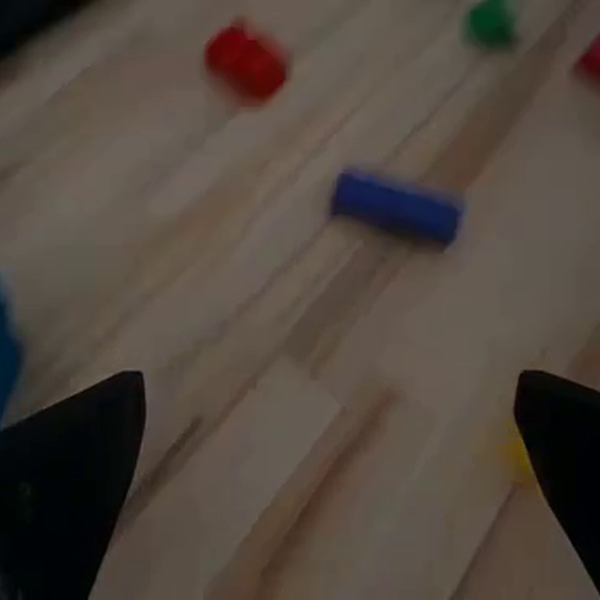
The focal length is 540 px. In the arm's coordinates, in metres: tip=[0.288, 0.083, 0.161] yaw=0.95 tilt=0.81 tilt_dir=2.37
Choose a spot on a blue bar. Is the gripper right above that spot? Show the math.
Blue bar: at (397, 204)
Going straight down, the gripper lands at: (256, 493)
Offset right in the image ≈ 0.075 m
Offset up in the image ≈ 0.158 m
Image right, in the arm's axes = (cos(yaw), sin(yaw)) = (cos(0.95), sin(0.95)) = (0.582, 0.813)
Image up, in the arm's axes = (-sin(yaw), cos(yaw)) = (-0.813, 0.582)
Move = offset right · image right + offset up · image up = 0.075 · (0.582, 0.813) + 0.158 · (-0.813, 0.582) = (-0.085, 0.153) m
Goal = tip + move = (0.288, 0.083) + (-0.085, 0.153) = (0.203, 0.236) m
Distance to move = √((-0.085)² + 0.153²) = 0.175 m
Lined up (within 0.02 m)? 0.175 ≥ 0.02, so no
